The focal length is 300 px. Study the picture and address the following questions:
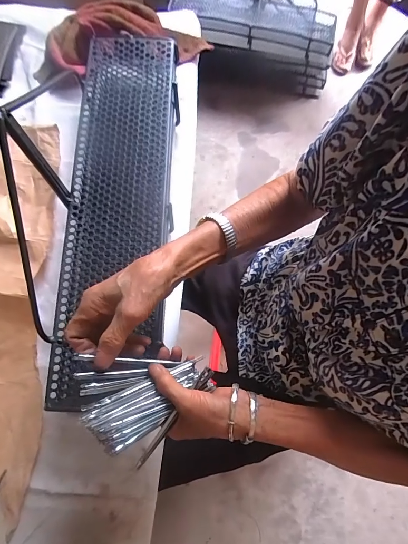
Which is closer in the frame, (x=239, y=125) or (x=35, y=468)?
(x=35, y=468)

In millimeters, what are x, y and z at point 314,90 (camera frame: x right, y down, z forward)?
(492, -767, 1517)

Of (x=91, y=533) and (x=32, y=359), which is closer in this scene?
(x=91, y=533)

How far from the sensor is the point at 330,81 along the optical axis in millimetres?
1498

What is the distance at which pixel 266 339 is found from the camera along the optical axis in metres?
0.472

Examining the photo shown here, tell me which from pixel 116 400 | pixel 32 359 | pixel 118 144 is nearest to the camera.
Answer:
pixel 116 400

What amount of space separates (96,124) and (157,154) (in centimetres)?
10.9

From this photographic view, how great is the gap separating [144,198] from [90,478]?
436 mm

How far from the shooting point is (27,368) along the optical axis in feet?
1.517

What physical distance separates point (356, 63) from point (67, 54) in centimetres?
133.0

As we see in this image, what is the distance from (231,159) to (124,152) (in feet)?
3.358

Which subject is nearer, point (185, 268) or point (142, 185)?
point (185, 268)

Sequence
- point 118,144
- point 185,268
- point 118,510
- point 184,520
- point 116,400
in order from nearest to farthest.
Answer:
point 116,400 → point 185,268 → point 118,510 → point 118,144 → point 184,520

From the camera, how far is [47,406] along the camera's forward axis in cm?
36.9

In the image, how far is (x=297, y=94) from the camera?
5.058 feet

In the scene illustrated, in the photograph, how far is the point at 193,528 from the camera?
0.826 metres

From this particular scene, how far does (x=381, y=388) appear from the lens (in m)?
0.232

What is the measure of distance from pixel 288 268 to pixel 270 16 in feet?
4.176

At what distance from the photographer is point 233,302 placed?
57.2 centimetres

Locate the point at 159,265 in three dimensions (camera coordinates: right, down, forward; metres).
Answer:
(-0.046, -0.001, 0.317)

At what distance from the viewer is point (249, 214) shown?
1.292 ft

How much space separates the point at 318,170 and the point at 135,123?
339 millimetres

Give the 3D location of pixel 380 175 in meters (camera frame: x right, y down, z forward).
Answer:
(0.133, -0.067, 0.243)
